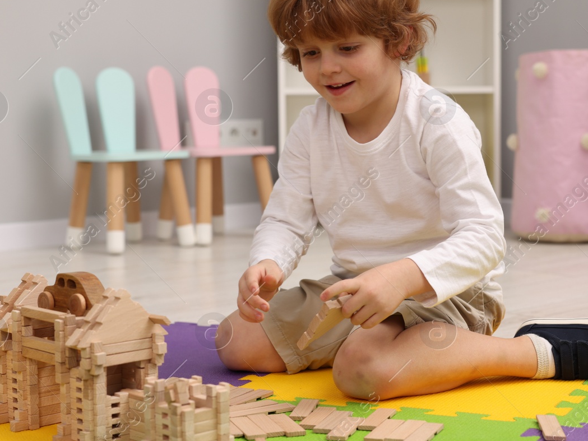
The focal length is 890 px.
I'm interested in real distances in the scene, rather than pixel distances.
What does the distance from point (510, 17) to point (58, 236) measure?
5.06 feet

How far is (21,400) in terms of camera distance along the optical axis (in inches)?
33.6

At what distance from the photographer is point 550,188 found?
2.35 meters

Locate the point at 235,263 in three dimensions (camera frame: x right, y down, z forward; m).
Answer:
(-0.13, 0.10, 2.02)

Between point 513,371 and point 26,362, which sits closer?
point 26,362

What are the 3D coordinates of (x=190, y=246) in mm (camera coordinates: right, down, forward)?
(-271, 69, 2336)

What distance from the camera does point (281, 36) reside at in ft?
3.41

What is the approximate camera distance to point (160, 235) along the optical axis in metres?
2.52

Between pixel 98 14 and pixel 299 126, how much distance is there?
1.51m

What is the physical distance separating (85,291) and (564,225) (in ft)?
5.76

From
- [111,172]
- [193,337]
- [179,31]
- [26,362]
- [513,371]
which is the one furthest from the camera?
[179,31]

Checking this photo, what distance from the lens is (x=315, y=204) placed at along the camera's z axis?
1121 mm

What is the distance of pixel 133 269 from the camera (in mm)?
1943

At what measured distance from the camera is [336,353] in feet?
3.30

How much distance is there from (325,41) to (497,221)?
27cm

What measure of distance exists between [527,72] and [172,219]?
1.07m

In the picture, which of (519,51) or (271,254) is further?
(519,51)

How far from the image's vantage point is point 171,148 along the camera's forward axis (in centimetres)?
252

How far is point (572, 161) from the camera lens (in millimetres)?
2340

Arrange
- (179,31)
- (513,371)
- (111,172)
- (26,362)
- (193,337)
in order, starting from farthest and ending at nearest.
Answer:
1. (179,31)
2. (111,172)
3. (193,337)
4. (513,371)
5. (26,362)

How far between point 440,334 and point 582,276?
0.87 m

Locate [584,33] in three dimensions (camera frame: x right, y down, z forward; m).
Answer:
(0.86, -0.55, 2.61)

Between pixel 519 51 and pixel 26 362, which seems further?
pixel 519 51
